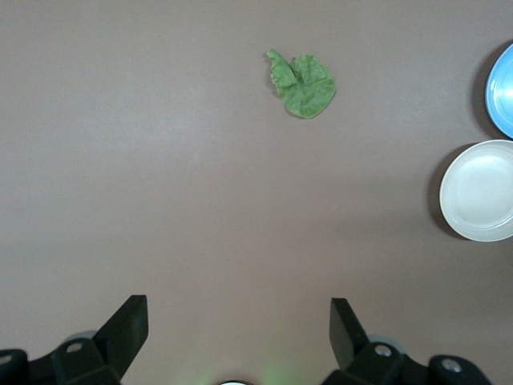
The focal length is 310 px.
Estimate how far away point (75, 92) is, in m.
0.613
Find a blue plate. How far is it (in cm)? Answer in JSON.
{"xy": [499, 84], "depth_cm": 57.5}
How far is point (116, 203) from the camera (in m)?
0.648
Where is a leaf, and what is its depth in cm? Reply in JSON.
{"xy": [303, 82], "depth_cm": 59.2}
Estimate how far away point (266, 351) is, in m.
0.692
